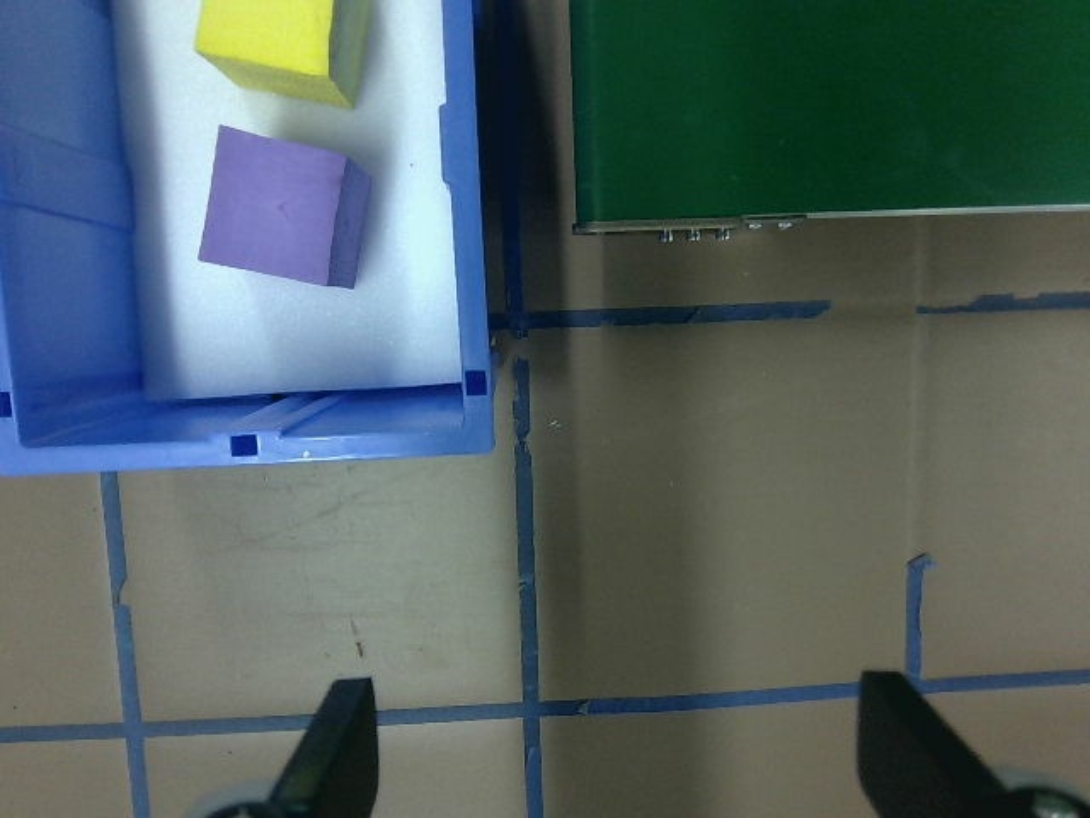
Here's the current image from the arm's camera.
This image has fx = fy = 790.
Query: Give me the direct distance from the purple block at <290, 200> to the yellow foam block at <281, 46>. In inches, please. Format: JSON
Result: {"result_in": 2.6}
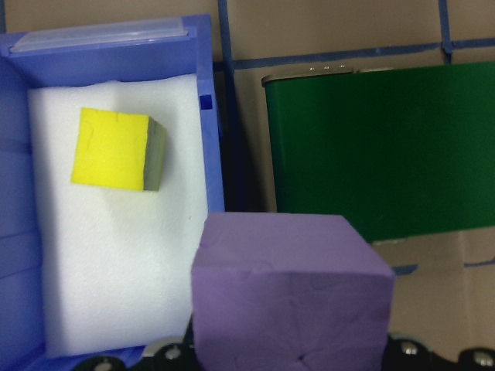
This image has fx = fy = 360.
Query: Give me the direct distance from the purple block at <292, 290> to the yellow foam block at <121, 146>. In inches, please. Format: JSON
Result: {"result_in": 9.2}
